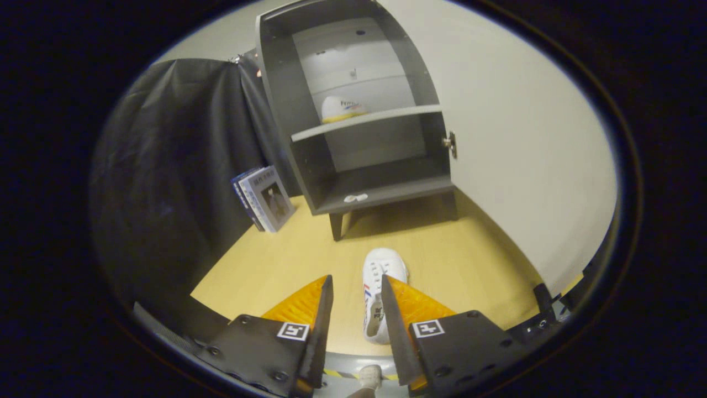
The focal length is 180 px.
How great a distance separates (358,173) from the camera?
0.614 metres

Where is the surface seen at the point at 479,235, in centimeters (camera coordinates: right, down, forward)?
(30.0, 8.3, 37.2)

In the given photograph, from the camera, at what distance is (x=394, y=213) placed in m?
0.563

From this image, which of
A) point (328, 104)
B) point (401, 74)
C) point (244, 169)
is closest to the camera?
point (328, 104)

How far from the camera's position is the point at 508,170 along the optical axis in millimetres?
178

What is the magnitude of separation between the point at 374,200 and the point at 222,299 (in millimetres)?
566

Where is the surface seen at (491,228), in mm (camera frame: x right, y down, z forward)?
(350, 66, 378)

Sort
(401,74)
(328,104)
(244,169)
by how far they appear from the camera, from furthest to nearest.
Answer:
(244,169) → (401,74) → (328,104)

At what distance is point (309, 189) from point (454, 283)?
398 millimetres

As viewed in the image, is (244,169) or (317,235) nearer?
(317,235)

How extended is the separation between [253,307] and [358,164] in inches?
25.38

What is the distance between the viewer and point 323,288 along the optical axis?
11.7 centimetres

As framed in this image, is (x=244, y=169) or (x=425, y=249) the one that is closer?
(x=425, y=249)

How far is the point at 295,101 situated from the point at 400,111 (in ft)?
0.950

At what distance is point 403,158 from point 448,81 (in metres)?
0.429

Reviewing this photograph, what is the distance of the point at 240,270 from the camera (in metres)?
0.476

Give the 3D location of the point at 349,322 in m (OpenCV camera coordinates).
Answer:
(-0.016, 0.254, 0.277)

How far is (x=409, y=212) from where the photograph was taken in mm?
547

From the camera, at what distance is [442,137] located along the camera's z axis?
38.7 centimetres

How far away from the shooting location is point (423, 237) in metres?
0.431

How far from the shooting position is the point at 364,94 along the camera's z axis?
508mm

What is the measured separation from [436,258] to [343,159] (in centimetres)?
51.1
